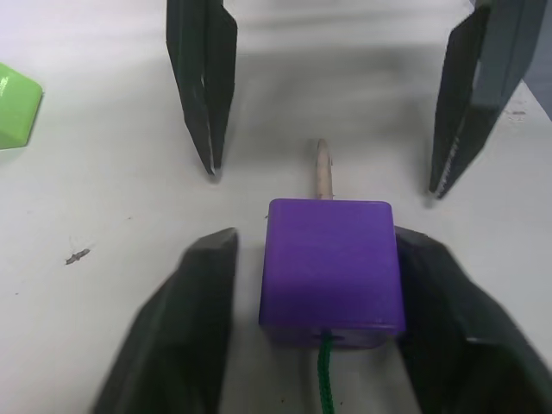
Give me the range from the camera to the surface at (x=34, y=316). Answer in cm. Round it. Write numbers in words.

Nine centimetres

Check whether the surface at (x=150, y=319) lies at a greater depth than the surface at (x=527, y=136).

No

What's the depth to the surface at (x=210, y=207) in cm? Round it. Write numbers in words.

Eleven centimetres

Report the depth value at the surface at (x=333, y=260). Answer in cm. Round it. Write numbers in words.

Seven centimetres

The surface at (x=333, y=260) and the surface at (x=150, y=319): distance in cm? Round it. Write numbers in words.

Four centimetres

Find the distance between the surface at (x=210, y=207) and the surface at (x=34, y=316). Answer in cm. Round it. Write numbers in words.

Six centimetres

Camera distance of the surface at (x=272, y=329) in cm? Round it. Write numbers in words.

Seven centimetres

